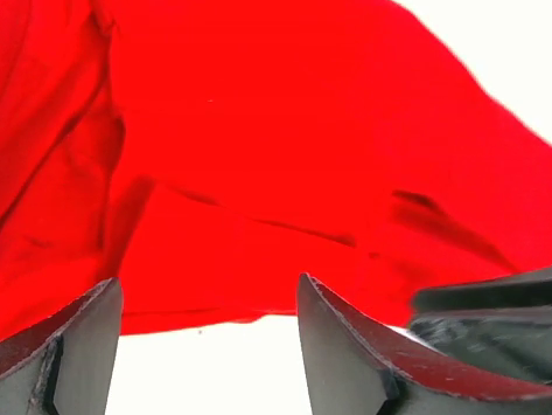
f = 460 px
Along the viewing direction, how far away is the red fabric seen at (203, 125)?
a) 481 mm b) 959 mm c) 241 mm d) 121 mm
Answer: c) 241 mm
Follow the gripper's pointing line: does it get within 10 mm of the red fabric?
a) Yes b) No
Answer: b) No
